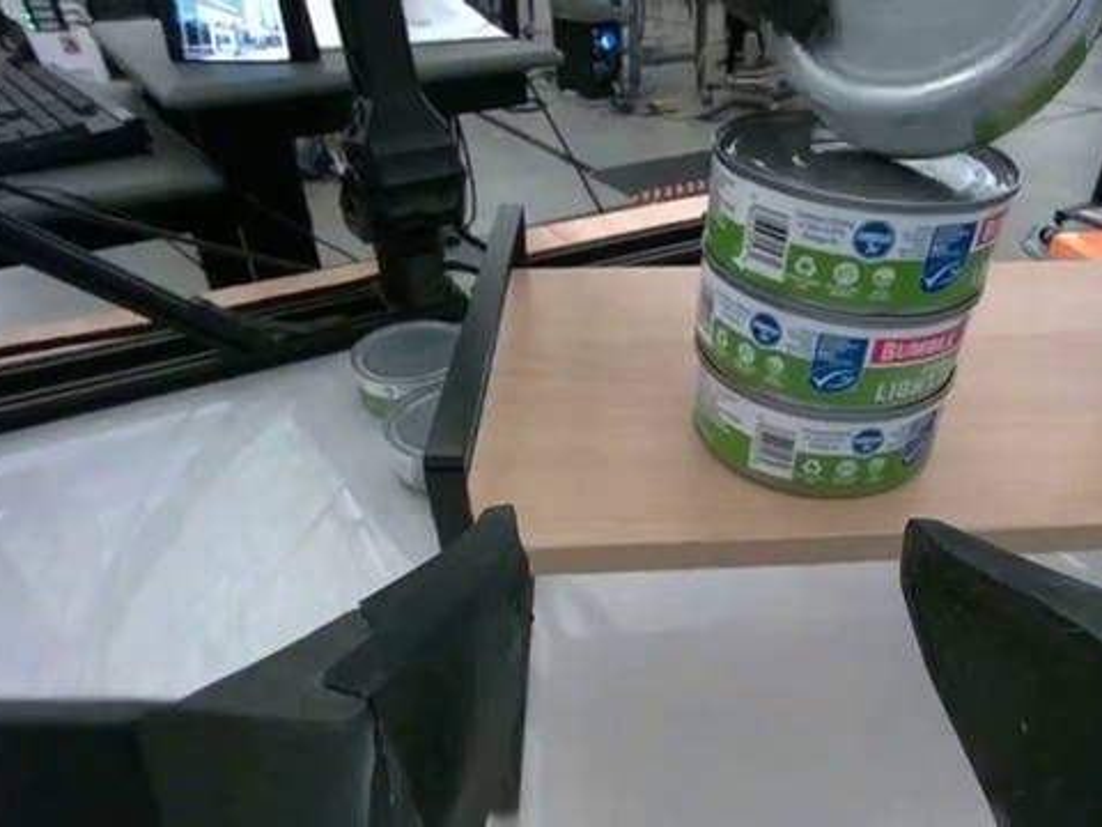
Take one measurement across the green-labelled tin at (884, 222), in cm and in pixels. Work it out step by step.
True size ≈ 7.6 cm
Edges: (712, 191), (992, 243)
Apparent size = √((992 - 712)² + (243 - 191)²) = 285 px
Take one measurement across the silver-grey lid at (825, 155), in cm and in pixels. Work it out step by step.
True size ≈ 7.8 cm
Edges: (724, 135), (1010, 192)
Apparent size = √((1010 - 724)² + (192 - 135)²) = 292 px
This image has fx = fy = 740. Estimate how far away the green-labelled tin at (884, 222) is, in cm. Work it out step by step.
Depth = focal length × true size / apparent size = 740 × 7.6 / 285 = 19.7 cm
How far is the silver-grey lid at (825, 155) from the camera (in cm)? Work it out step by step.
Depth = focal length × true size / apparent size = 740 × 7.8 / 292 = 19.8 cm
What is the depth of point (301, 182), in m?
0.834
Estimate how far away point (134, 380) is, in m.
0.540
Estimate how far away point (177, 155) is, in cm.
82.0
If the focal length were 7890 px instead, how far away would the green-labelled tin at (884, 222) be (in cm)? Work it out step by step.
Depth = focal length × true size / apparent size = 7890 × 7.6 / 285 = 210.4 cm
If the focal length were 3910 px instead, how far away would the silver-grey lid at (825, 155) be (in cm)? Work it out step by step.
Depth = focal length × true size / apparent size = 3910 × 7.8 / 292 = 104.4 cm
